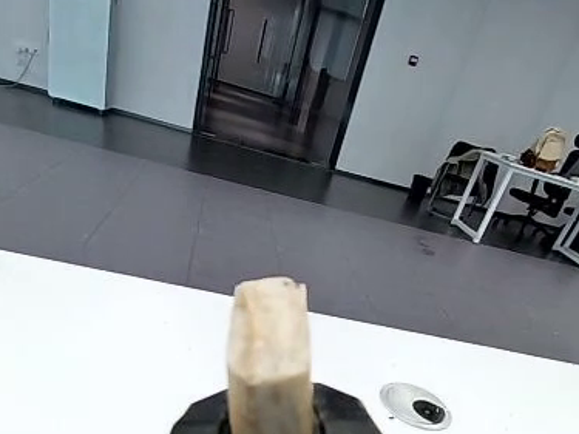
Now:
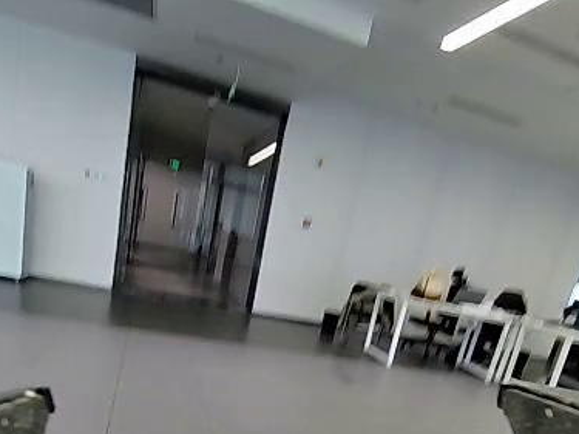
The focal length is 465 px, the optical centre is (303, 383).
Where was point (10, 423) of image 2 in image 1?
on the gripper
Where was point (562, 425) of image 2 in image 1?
on the gripper
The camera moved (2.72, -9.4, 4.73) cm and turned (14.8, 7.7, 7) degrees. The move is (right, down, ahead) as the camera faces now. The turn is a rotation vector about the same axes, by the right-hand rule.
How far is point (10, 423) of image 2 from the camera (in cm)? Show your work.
Match in image 1: it moves with the camera, so can't triangulate
Depth ≈ 8.4 cm
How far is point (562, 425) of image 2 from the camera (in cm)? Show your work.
Match in image 1: it moves with the camera, so can't triangulate
Depth ≈ 7.8 cm
